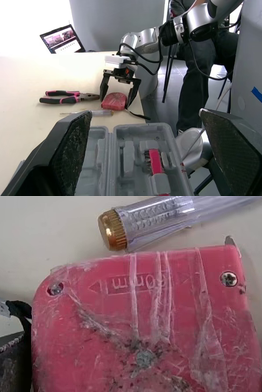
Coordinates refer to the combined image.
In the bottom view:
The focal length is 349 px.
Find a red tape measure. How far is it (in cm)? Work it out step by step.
Pixel: (144, 373)
Edges: (34, 384), (259, 346)
Size in the image = sqrt((259 - 34)**2 + (384 - 346)**2) = 228 px
True size ~ 5.6 cm
Depth = focal length * true size / size in the image = 349 * 5.6 / 228 = 8.6 cm
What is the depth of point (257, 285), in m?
0.110
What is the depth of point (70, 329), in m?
0.088
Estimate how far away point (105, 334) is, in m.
0.087
